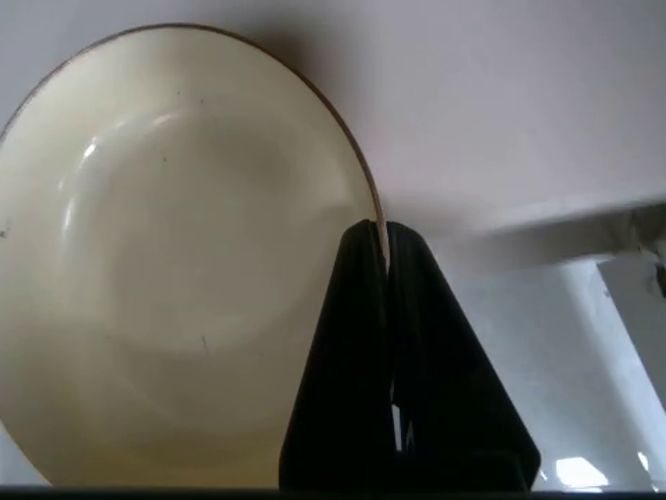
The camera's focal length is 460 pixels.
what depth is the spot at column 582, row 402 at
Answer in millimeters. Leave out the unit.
503
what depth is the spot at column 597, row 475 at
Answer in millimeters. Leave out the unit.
492
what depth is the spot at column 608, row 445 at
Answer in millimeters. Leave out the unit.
492
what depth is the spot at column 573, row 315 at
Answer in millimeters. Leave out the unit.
513
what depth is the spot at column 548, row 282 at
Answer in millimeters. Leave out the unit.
521
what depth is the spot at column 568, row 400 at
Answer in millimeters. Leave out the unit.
506
